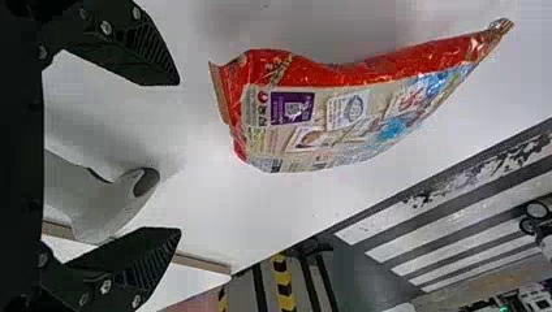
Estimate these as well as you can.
Q1. Camera-to-spot at (x=432, y=151) range? (Unit: m)
A1. Approximately 0.41 m.

Q2. Which has the larger depth value, the spot at (x=439, y=198) or the spot at (x=426, y=290)?
A2. The spot at (x=426, y=290).

Q3. Are the camera and the spot at (x=496, y=40) separated by more than 0.3 m? (Y/N)
A3. N.

Q4. Is it more than 2 m from the camera to the spot at (x=365, y=293)? (Y/N)
A4. Y.

Q5. How far do you reckon the spot at (x=439, y=241) is from the spot at (x=365, y=293)? (Unit: m)
A5. Approximately 1.63 m.

Q6. What is the distance between the camera and the spot at (x=357, y=274)? (Unit: m)
A6. Approximately 3.43 m.

Q7. Find the distance between the spot at (x=439, y=241) and the camera. (Unit: m)
A7. Approximately 3.11 m.

